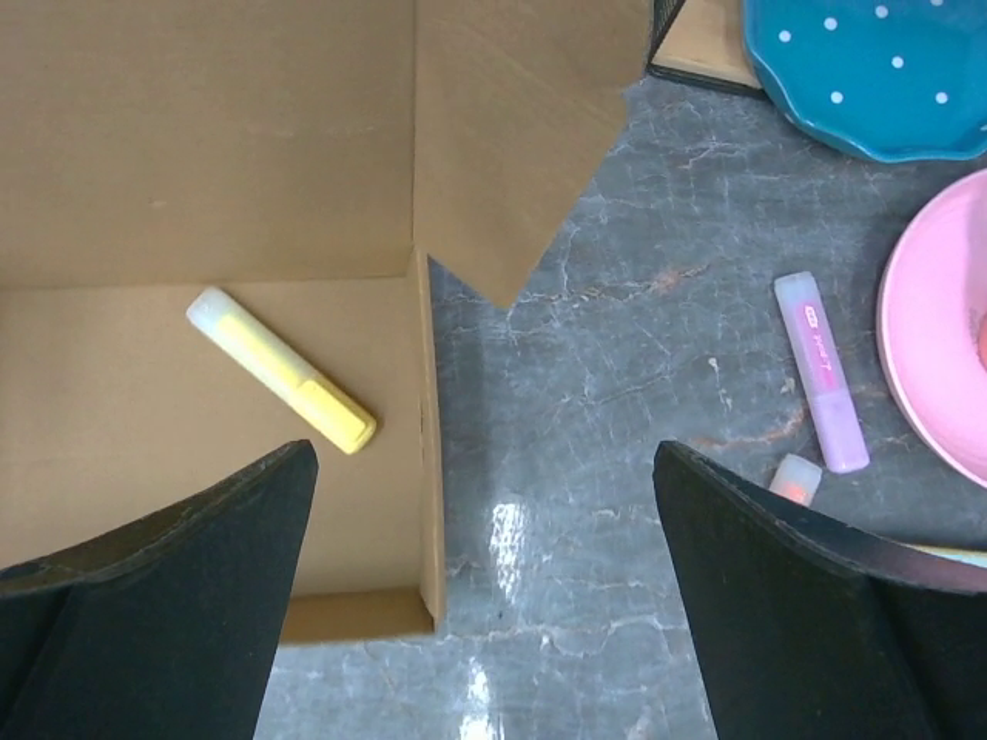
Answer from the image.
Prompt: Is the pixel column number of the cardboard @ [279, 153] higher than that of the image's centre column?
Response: No.

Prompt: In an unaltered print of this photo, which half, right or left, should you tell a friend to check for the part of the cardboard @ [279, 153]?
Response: Left.

